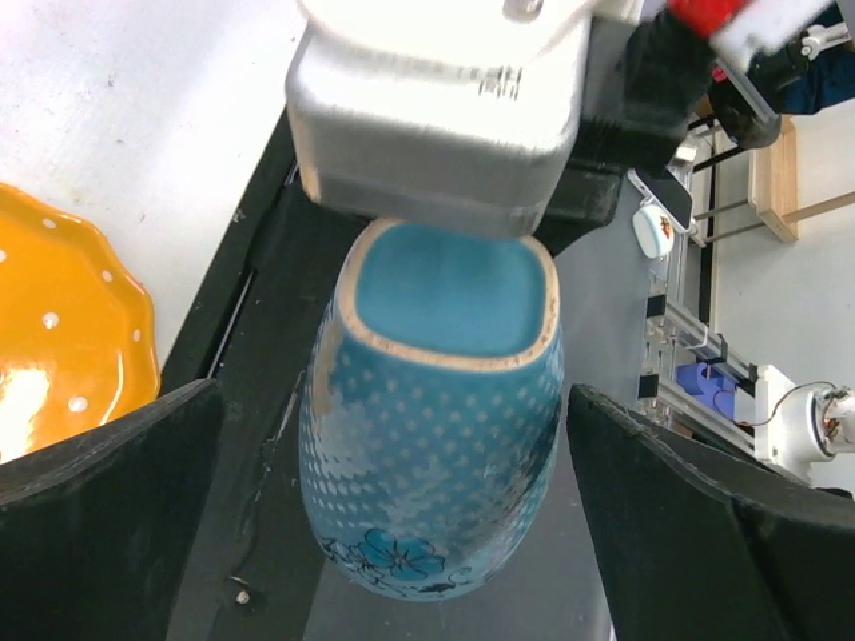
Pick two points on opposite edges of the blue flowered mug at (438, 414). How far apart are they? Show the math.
Actual span ~ 6.2 cm
Edges: (305, 397), (556, 430)
Span in pixels = sqrt((556 - 305)**2 + (430 - 397)**2) = 253 px
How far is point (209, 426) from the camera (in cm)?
13.9
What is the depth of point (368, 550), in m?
0.16
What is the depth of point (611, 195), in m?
0.14
